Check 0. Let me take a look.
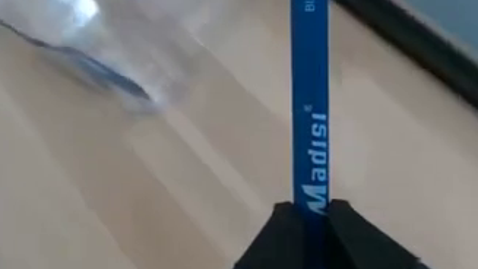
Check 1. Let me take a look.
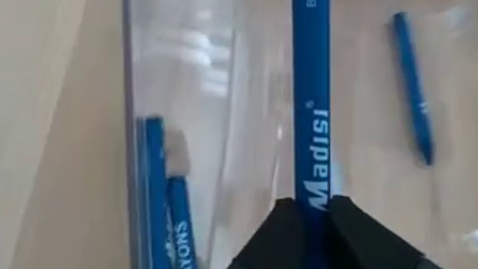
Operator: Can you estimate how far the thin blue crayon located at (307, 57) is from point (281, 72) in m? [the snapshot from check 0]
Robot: 0.263 meters.
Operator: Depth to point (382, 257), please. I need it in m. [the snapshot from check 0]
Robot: 0.075 meters.
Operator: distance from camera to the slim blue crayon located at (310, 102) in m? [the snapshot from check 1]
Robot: 0.095 meters.
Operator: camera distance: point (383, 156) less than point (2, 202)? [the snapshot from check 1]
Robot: No.
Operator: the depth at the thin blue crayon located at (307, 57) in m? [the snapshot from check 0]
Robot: 0.098 meters.
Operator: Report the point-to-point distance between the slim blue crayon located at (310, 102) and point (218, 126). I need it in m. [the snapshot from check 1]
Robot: 0.140 meters.
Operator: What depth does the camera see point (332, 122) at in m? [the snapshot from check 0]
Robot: 0.335 meters.
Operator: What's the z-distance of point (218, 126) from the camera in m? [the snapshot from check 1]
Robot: 0.232 meters.
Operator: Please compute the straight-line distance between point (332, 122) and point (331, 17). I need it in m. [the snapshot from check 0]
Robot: 0.090 meters.
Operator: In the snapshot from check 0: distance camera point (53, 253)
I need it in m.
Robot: 0.338 meters.
